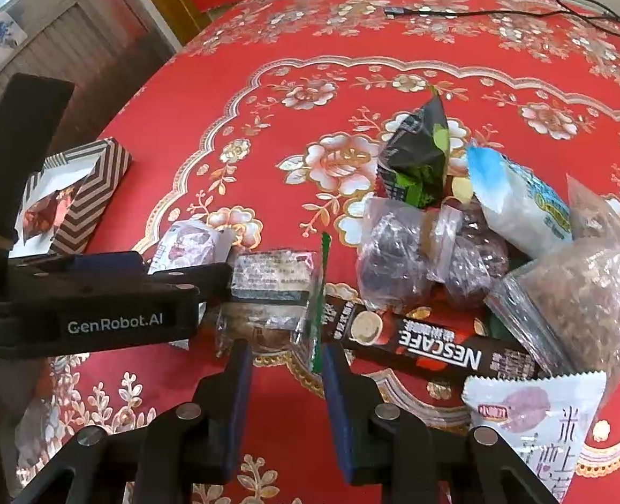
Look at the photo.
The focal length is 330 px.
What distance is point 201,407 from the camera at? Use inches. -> 2.9 in.
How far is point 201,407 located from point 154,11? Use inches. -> 30.3 in.
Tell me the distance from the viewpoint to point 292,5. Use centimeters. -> 39.7 cm.
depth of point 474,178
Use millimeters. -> 120 mm.
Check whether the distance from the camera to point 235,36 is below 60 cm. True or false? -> True.
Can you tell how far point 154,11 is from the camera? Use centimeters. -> 51.0 cm.
